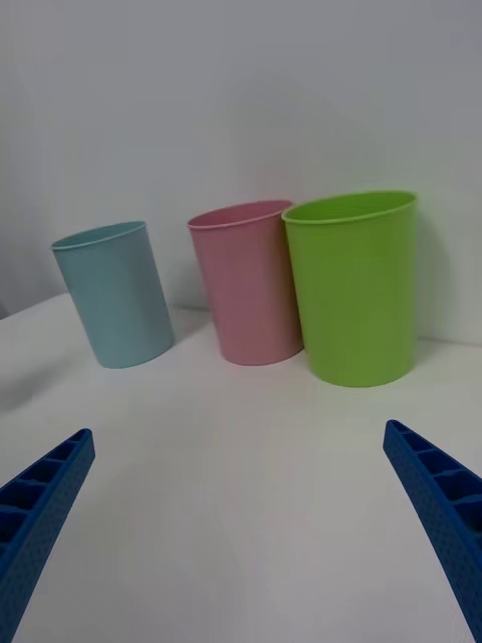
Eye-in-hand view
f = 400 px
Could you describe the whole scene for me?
Three open-topped bins, light blue, pink and green from left to right, stand on a white surface in front of a plain pale wall. The pink and green ones are close together, while the light blue one stands apart on the left. Two dark blue gripper fingers reach in from the lower left and lower right edges.

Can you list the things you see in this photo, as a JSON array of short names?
["light blue bin", "pink bin", "green bin", "white surface", "white wall", "blue gripper fingers"]

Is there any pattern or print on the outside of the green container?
No, its outside is a plain, solid green with no visible print.

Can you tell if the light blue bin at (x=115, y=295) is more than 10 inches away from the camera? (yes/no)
yes

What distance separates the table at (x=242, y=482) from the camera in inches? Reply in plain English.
Roughly 16.1 inches from the viewpoint.

